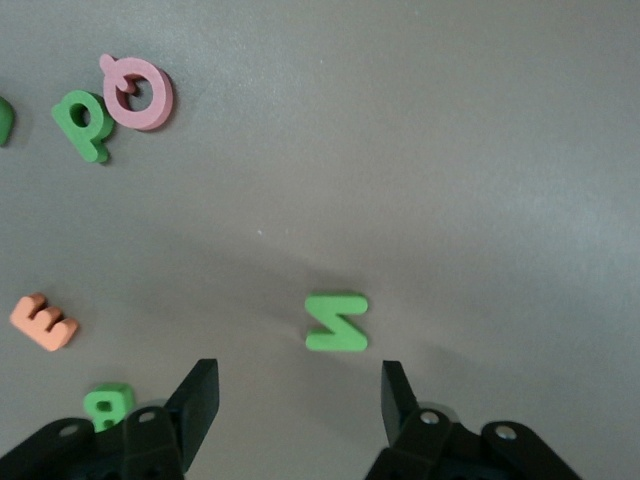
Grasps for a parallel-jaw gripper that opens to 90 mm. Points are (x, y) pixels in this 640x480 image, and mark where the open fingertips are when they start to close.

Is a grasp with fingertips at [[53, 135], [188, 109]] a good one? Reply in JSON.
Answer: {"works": true}

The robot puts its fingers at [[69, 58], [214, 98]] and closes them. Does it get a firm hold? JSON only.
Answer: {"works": true}

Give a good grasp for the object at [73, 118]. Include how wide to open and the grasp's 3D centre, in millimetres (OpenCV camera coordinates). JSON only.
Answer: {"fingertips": [[66, 172], [167, 32]], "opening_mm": 89, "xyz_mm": [-104, -69, 192]}

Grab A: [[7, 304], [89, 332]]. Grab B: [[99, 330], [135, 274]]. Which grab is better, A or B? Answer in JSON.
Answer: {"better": "A", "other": "misses"}

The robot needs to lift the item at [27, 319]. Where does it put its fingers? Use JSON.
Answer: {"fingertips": [[30, 346], [65, 294]]}

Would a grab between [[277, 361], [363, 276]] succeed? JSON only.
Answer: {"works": false, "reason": "slips"}

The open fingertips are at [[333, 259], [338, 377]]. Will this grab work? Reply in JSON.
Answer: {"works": true}

